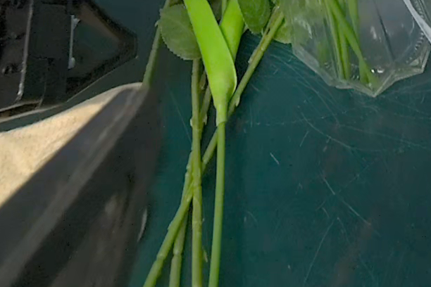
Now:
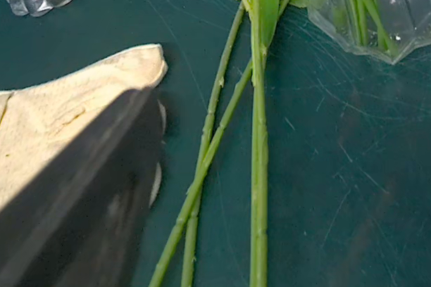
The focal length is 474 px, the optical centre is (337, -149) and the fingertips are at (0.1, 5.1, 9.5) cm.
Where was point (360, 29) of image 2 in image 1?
[343, 63]
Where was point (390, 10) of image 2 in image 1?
[372, 44]
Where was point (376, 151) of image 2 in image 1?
[358, 183]
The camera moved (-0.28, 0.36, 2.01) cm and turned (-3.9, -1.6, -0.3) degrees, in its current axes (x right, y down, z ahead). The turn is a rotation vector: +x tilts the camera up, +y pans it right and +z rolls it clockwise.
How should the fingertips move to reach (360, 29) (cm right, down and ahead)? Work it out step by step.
In image 1: (343, 63)
Lens distortion: small
Without the rotation = (343, 63) rotated by (3.9, 1.6, 0.3) degrees = (355, 26)
Disparity in x = 355 - 360 = -5 px, too small to triangulate
Depth ~ 28.4 cm
Right of the camera ~ 1.4 cm
Down from the camera ~ 9.9 cm
Offset = (right, down, depth) - fingertips = (1.4, 9.9, 28.4) - (0.1, 5.1, 9.5) = (1.3, 4.8, 18.9) cm
Between the fingers? no
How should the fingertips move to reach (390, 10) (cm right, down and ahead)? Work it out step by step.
In image 1: (372, 44)
Lens distortion: small
Without the rotation = (372, 44) rotated by (3.9, 1.6, 0.3) degrees = (383, 8)
Disparity in x = 383 - 390 = -7 px, too small to triangulate
Depth ~ 27.2 cm
Right of the camera ~ 3.1 cm
Down from the camera ~ 8.5 cm
Offset = (right, down, depth) - fingertips = (3.1, 8.5, 27.2) - (0.1, 5.1, 9.5) = (3.0, 3.4, 17.7) cm
Between the fingers? no
